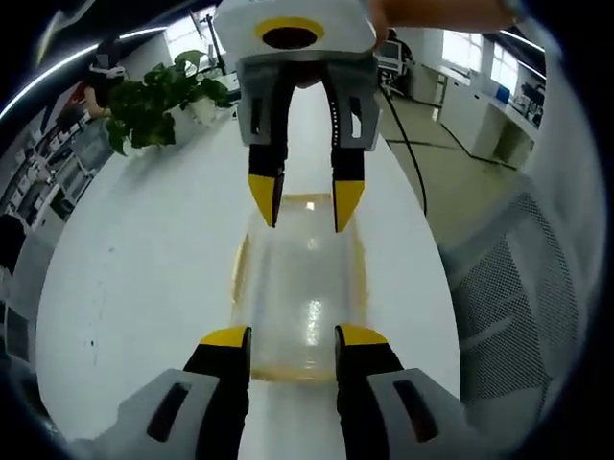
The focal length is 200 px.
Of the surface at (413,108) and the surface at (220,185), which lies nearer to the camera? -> the surface at (220,185)
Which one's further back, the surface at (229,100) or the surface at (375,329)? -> the surface at (229,100)
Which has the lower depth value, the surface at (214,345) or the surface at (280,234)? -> the surface at (214,345)
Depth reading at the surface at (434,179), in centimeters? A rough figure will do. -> 144 cm
